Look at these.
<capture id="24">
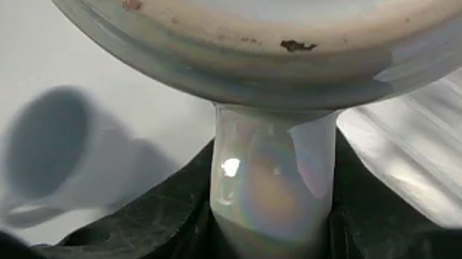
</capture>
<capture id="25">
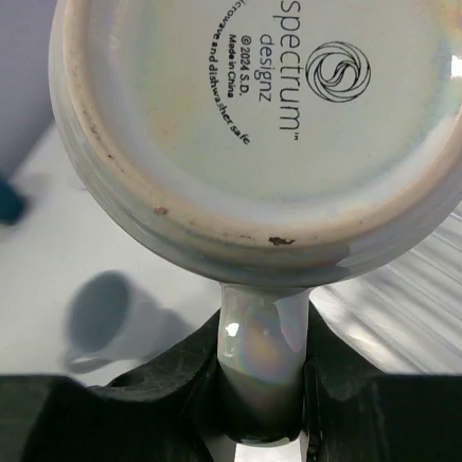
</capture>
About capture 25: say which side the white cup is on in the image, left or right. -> left
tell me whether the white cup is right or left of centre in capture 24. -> left
